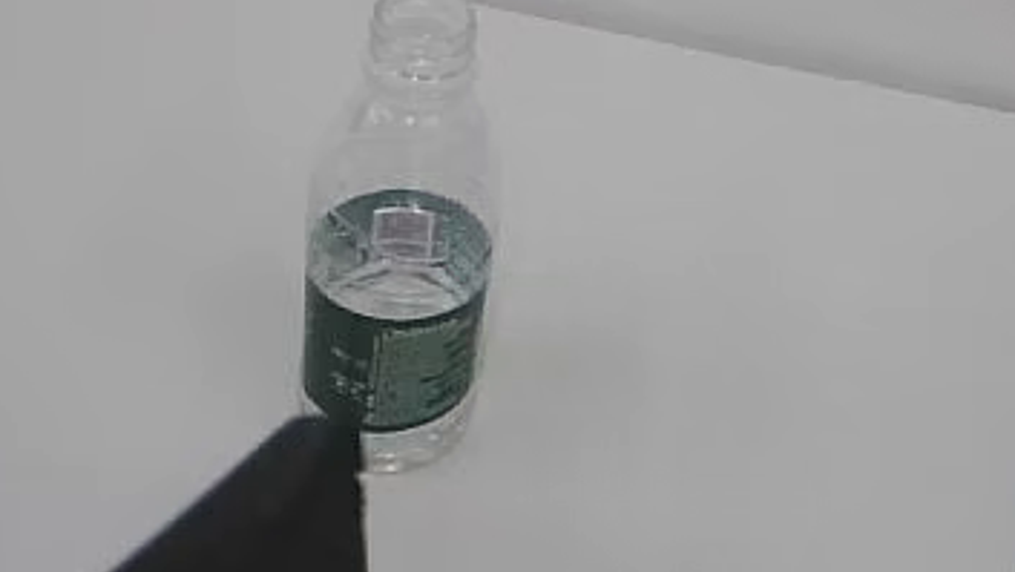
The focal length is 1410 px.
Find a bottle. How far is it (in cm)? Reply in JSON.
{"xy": [398, 217], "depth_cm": 41.5}
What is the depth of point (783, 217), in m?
0.626
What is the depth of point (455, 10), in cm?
39.7
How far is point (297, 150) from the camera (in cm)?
59.4
